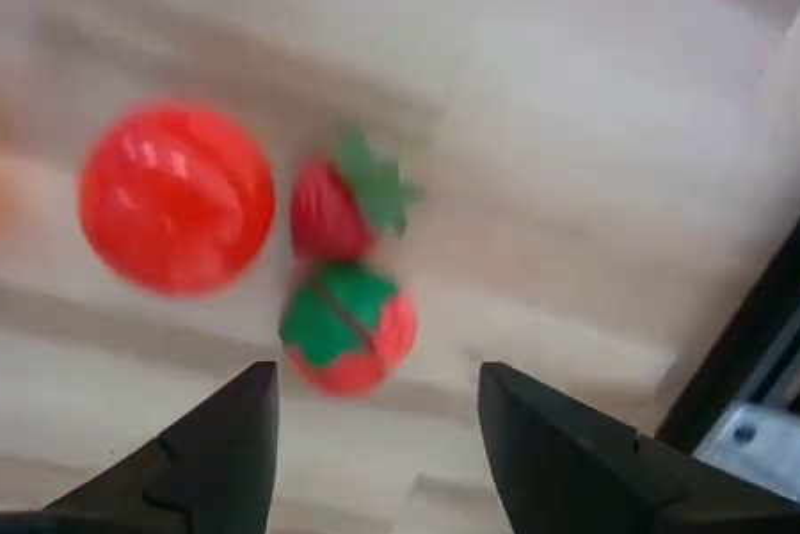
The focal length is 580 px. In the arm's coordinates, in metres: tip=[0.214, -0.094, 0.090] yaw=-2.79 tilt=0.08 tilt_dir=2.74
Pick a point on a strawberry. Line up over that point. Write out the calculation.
Strawberry: pixel (354, 194)
Spot straight below the gripper: (359, 253)
Gap right in the picture ~ -0.001 m
Gap up in the picture ~ 0.018 m
Picture right, in the arm's axes = (cos(yaw), sin(yaw)) = (cos(-2.79), sin(-2.79)) = (-0.939, -0.344)
Picture up, in the arm's axes = (-sin(yaw), cos(yaw)) = (0.344, -0.939)
Move = gap right * picture right + gap up * picture up = -0.001 * (-0.939, -0.344) + 0.018 * (0.344, -0.939) = (0.007, -0.017) m
Target = tip + move = (0.214, -0.094) + (0.007, -0.017) = (0.221, -0.111) m
Distance to move = sqrt(0.007**2 + (-0.017)**2) = 0.018 m
Lined up before the move (within 0.02 m)? 0.018 < 0.02, so yes
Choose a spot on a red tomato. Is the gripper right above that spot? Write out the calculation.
Red tomato: pixel (176, 186)
Spot straight below the gripper: (359, 253)
Gap right in the picture ~ -0.049 m
Gap up in the picture ~ 0.024 m
Picture right, in the arm's axes = (cos(yaw), sin(yaw)) = (cos(-2.79), sin(-2.79)) = (-0.939, -0.344)
Picture up, in the arm's axes = (-sin(yaw), cos(yaw)) = (0.344, -0.939)
Move = gap right * picture right + gap up * picture up = -0.049 * (-0.939, -0.344) + 0.024 * (0.344, -0.939) = (0.054, -0.006) m
Target = tip + move = (0.214, -0.094) + (0.054, -0.006) = (0.268, -0.100) m
Distance to move = sqrt(0.054**2 + (-0.006)**2) = 0.054 m
Lined up (within 0.02 m)? 0.054 >= 0.02, so no
